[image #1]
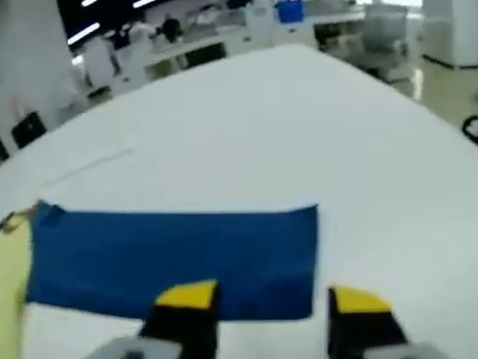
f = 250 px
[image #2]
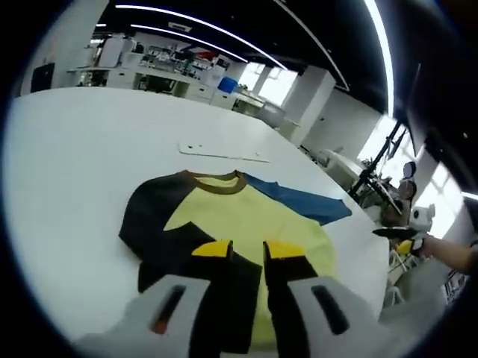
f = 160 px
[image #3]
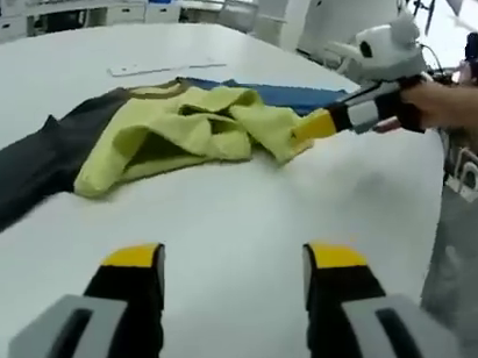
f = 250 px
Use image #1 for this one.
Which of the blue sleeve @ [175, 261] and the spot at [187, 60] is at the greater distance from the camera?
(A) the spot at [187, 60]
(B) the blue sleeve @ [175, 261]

(A)

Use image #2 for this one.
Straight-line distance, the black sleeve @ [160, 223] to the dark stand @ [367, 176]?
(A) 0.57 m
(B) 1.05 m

(B)

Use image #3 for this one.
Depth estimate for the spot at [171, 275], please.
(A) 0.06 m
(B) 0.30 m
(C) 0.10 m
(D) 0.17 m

(D)

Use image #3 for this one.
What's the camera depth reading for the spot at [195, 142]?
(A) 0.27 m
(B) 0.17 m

(A)

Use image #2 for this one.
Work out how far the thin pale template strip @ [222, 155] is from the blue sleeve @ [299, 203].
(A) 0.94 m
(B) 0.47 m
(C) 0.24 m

(C)

